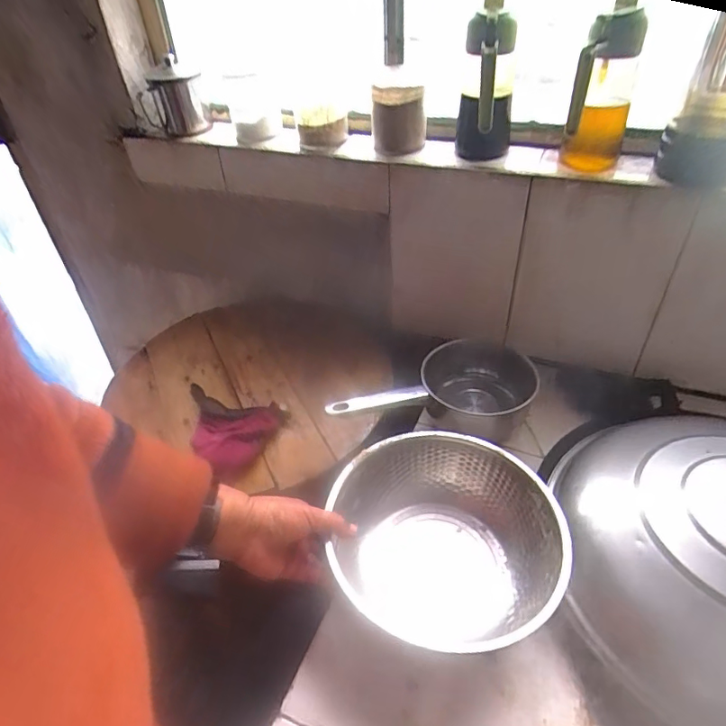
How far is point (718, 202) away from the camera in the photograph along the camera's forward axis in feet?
1.965

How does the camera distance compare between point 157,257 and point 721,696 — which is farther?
point 157,257

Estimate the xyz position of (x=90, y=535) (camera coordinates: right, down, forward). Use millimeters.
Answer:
(-128, 81, 237)

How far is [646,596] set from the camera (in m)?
0.494

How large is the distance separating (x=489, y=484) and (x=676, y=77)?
562mm

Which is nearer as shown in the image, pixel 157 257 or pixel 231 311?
pixel 231 311

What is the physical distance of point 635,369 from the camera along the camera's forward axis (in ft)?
2.747

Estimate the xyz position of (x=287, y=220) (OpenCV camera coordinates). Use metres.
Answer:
(-0.128, -0.242, 0.859)

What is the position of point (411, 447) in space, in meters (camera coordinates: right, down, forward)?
(0.060, 0.104, 0.626)

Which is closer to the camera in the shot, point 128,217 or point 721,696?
point 721,696

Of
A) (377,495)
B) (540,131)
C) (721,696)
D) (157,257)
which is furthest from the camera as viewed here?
(157,257)

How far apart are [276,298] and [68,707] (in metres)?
0.863

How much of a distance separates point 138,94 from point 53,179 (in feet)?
0.991

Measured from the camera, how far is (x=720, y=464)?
565 mm

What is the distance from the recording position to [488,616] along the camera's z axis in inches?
21.06

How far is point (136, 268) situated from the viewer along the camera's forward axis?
1.059m

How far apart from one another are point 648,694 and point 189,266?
95.9cm

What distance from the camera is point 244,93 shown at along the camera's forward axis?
76.6cm

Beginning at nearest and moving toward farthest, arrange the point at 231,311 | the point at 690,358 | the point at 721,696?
the point at 721,696, the point at 690,358, the point at 231,311

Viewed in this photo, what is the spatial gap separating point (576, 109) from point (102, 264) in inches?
36.72

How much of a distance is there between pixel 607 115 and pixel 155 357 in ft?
2.508

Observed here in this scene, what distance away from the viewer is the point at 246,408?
759 mm

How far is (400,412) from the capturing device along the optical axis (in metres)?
0.756
